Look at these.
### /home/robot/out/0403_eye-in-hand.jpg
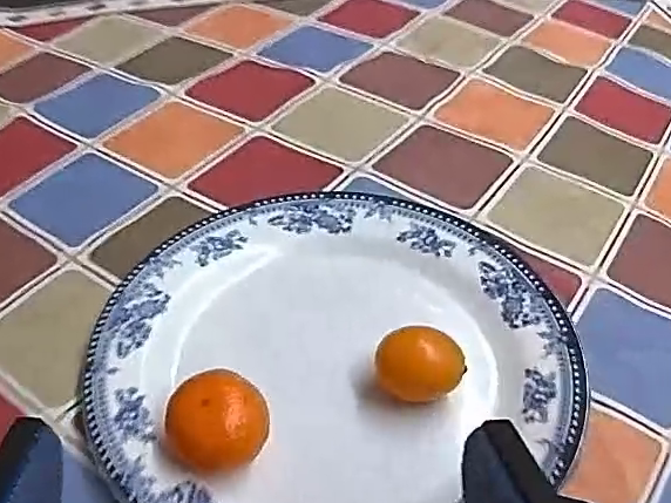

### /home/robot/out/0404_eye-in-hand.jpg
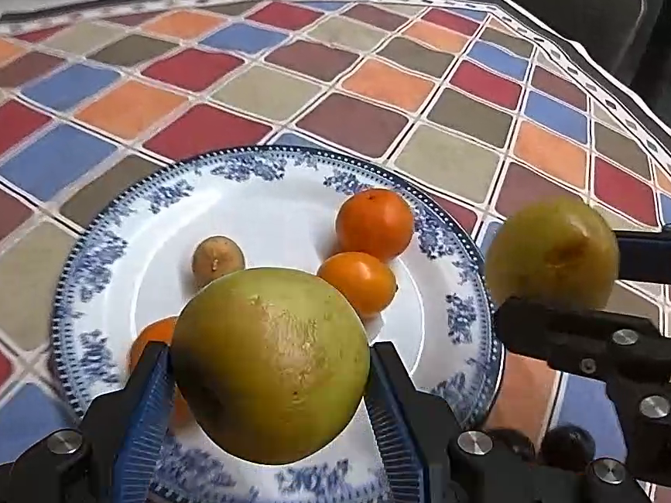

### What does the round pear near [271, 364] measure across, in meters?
Roughly 0.042m.

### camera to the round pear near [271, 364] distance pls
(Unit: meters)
Close to 0.086m.

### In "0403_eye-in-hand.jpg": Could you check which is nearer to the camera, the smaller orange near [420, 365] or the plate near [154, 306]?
It's the smaller orange.

